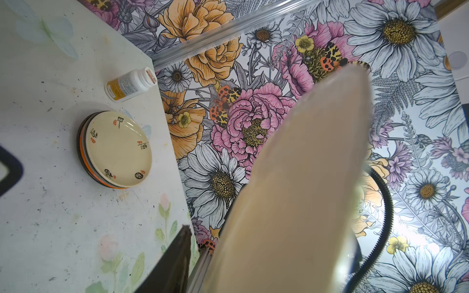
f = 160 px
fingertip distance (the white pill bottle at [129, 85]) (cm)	38.8
